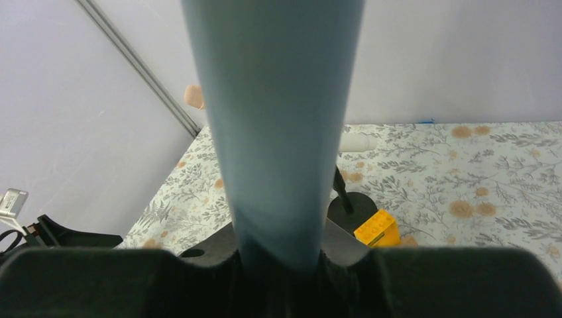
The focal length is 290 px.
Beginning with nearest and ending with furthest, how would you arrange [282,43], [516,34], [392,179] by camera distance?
[282,43] < [516,34] < [392,179]

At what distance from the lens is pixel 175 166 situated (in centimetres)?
99.8

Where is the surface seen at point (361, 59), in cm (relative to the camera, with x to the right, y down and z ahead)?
(17.4, -23.1, 63.9)

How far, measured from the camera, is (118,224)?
0.89 meters

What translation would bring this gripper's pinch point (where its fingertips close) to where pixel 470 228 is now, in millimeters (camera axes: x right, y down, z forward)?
(335, 100, 360)

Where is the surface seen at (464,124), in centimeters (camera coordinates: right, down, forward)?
(41.6, -8.6, 65.6)

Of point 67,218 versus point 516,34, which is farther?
point 67,218

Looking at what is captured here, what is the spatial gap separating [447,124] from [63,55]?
98.4 cm

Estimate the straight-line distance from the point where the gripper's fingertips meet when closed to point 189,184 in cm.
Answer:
81.5

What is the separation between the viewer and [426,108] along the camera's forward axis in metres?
0.68

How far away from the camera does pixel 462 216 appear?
20.80 inches

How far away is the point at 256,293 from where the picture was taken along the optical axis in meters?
0.09

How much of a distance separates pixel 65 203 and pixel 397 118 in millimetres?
908

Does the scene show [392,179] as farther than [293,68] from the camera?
Yes

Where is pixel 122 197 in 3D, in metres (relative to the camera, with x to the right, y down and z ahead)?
(-0.512, 0.110, 0.902)

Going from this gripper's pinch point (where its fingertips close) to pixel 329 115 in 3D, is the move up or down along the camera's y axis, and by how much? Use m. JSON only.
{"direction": "up", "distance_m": 0.027}

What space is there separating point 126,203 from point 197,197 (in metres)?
0.26

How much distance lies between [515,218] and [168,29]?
0.89m

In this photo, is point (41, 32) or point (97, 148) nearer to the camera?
point (41, 32)

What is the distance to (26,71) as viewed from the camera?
680 millimetres

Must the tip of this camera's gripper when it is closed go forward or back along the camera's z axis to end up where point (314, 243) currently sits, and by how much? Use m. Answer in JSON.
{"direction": "back", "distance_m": 0.074}

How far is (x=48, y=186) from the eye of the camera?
731 millimetres

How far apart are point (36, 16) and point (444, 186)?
1018mm

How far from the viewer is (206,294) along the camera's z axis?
2.06 inches

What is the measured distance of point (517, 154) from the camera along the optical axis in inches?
22.25

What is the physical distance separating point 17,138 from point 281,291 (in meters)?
0.87

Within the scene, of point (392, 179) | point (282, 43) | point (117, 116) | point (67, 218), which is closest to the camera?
point (282, 43)
